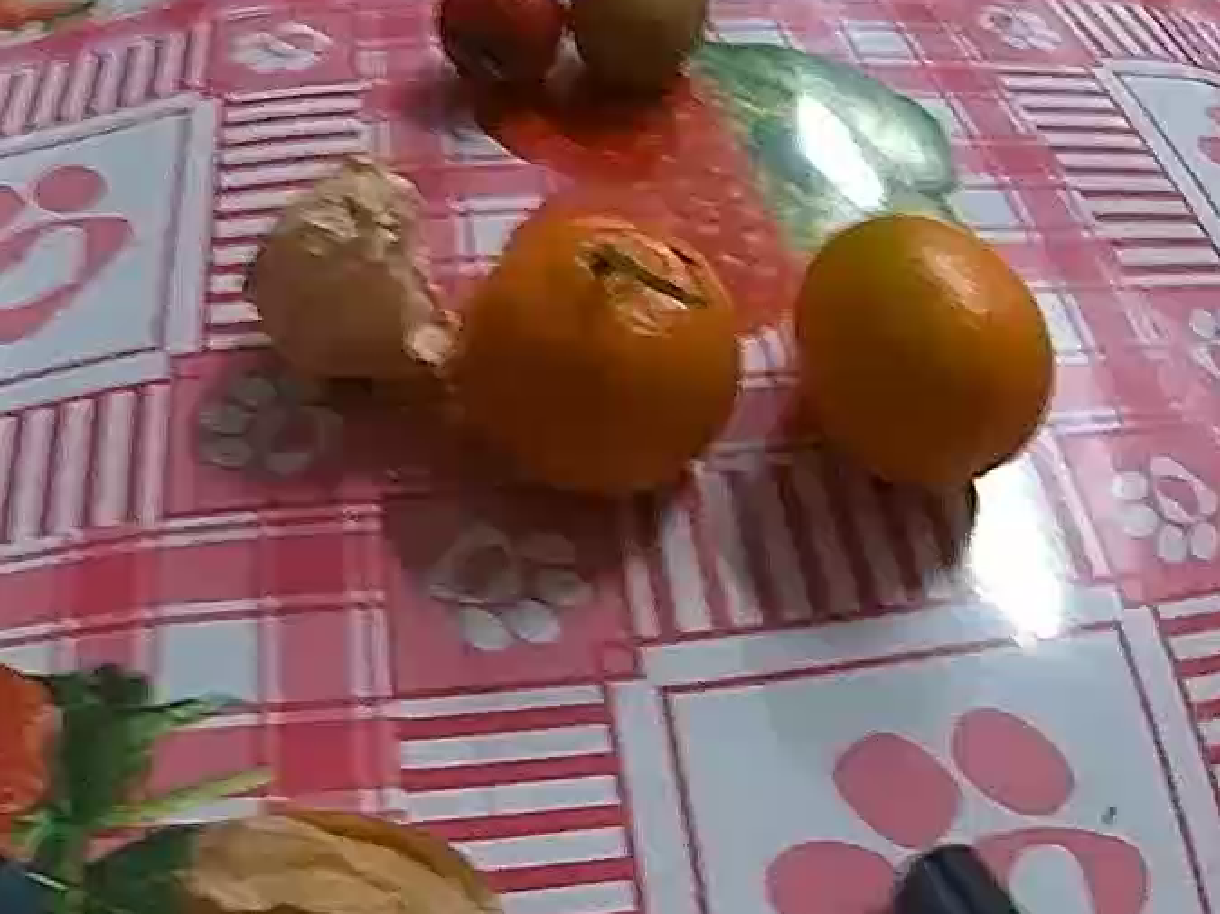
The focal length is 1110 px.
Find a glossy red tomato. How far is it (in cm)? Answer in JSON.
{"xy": [499, 24], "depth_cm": 17.5}
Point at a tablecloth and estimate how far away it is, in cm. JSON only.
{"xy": [942, 593], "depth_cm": 13.3}
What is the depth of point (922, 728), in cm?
12.4
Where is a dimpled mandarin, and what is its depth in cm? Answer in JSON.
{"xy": [602, 349], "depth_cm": 12.1}
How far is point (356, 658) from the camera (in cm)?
13.3
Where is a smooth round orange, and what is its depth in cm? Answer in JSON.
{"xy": [924, 349], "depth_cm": 12.0}
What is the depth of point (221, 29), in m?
0.205
